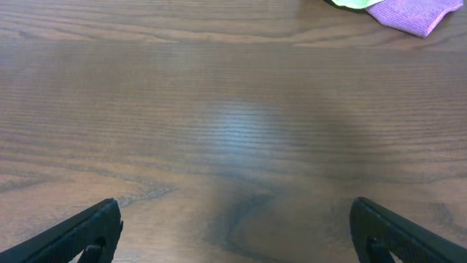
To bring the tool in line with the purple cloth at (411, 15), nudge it right.
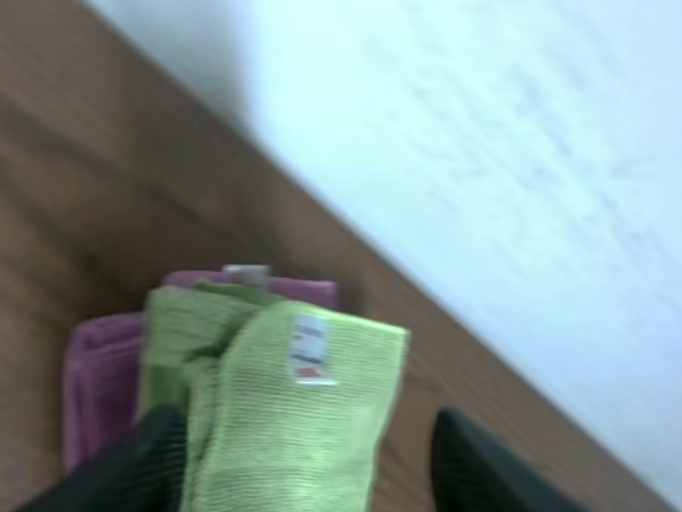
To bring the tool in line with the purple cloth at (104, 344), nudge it left.
